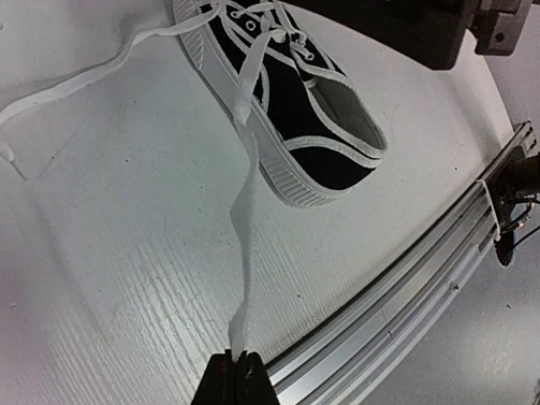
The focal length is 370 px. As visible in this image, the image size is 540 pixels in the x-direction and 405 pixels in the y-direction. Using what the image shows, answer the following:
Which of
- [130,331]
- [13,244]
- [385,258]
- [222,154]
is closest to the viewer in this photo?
[13,244]

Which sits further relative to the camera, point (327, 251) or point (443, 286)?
point (443, 286)

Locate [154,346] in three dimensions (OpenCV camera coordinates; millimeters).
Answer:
(-81, 104, 238)

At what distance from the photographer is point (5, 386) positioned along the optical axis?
17.9cm

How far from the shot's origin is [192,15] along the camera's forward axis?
258 mm

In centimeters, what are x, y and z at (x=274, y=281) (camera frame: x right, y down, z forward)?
(0.4, 6.5, 29.5)

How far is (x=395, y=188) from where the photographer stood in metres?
0.390

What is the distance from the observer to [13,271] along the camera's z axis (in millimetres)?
195

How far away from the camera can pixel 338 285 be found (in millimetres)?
329

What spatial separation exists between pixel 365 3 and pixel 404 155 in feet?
1.146

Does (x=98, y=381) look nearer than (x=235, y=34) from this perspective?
Yes

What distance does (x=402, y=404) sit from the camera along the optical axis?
0.345m

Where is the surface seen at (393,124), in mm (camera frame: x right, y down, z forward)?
(146, -90, 406)

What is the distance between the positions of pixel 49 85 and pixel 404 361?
1.365 feet

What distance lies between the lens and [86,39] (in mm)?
239

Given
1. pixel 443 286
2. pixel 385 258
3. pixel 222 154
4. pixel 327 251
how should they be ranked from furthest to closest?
pixel 443 286 → pixel 385 258 → pixel 327 251 → pixel 222 154

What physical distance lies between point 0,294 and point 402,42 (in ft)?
0.839

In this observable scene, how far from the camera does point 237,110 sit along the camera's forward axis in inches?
10.98

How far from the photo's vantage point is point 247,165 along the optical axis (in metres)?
0.297

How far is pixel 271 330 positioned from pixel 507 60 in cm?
69.1

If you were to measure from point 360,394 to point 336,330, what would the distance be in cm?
7.5

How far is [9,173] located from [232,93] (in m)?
0.176

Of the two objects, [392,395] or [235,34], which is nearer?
[235,34]
